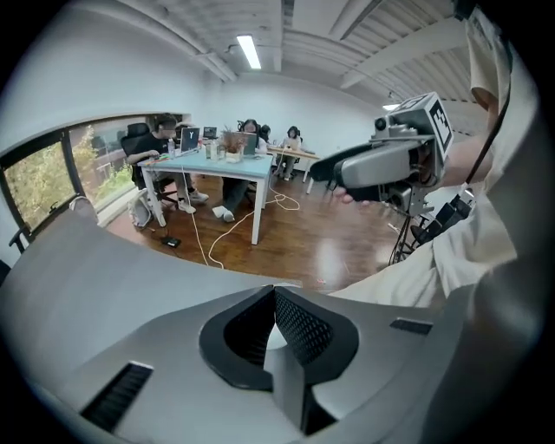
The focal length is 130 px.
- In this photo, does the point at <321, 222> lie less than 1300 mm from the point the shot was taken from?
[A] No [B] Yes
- [A]
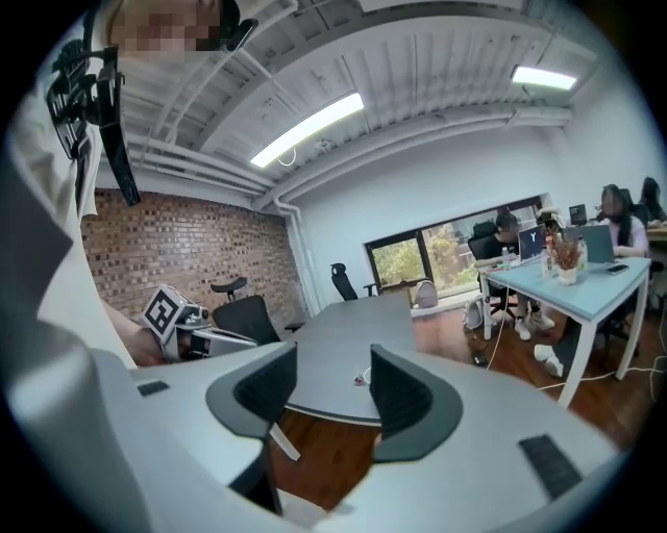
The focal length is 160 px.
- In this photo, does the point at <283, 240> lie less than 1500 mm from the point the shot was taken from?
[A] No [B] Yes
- [A]
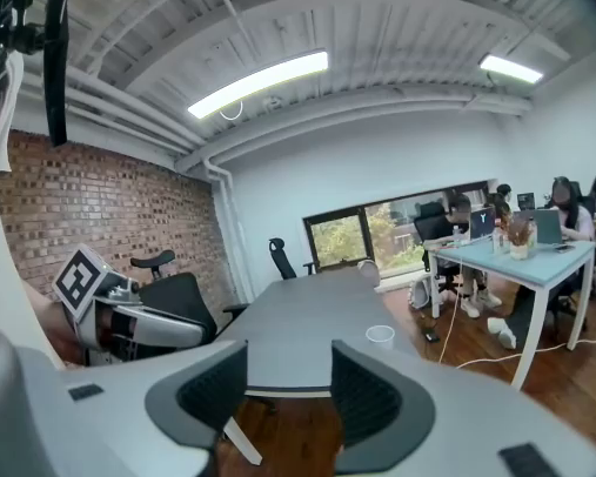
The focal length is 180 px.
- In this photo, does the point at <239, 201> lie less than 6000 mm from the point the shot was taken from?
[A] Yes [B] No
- [A]
